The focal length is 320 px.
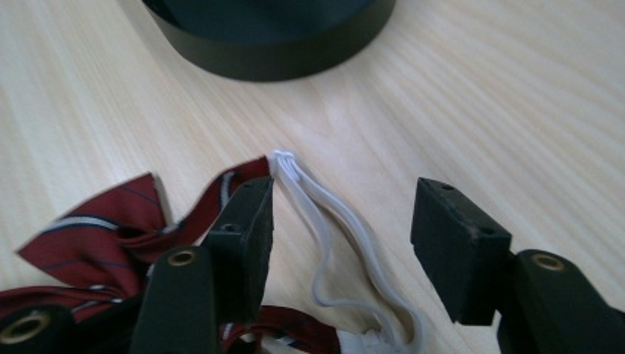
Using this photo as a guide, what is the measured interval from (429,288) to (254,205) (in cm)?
9.3

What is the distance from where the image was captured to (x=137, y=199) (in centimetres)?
14.8

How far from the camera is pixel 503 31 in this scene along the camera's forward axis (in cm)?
18.0

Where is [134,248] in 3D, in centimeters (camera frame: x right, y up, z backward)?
(-7.2, -2.9, -13.0)

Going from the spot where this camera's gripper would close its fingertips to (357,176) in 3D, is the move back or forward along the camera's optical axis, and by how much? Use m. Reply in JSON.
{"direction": "forward", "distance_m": 0.042}

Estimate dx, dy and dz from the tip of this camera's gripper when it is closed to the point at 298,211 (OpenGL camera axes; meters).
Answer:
(-0.015, -0.010, -0.037)

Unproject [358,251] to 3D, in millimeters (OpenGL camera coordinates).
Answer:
(21, -33, -141)

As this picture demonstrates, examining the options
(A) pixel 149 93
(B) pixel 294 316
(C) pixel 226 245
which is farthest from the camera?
(A) pixel 149 93

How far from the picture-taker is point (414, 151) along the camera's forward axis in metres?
0.16

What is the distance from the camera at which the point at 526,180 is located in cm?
15.0

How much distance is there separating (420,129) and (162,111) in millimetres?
136

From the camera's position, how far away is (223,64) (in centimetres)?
16.5

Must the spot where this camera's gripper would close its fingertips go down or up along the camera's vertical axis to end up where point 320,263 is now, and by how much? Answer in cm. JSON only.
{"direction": "down", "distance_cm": 3.1}

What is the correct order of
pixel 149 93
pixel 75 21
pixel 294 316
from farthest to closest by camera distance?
pixel 75 21 > pixel 149 93 > pixel 294 316

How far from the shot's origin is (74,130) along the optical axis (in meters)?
0.17

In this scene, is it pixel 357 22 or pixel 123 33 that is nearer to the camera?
pixel 357 22

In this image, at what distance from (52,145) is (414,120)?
189 millimetres

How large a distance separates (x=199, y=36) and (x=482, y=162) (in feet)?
0.49

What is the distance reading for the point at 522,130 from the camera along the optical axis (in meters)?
0.16

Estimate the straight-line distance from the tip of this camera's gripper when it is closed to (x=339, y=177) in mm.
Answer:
43

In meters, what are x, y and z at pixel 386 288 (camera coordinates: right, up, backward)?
(0.031, -0.046, -0.133)

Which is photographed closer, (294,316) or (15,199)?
(294,316)

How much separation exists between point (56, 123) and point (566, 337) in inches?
8.74

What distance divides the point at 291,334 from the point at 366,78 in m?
0.13

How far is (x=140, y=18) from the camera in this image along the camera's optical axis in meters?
0.20

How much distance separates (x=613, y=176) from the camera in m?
0.15
